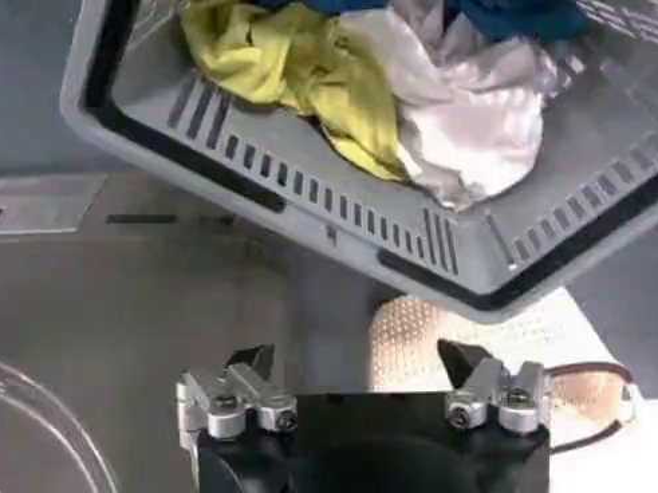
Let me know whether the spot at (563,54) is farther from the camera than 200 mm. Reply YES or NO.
YES
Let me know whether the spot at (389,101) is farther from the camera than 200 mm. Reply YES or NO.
YES
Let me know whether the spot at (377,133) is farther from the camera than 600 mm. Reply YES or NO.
NO
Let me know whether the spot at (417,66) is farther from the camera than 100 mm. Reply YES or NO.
YES
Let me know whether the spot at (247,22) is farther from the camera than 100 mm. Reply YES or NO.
YES
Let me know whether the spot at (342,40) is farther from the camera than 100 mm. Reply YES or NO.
YES
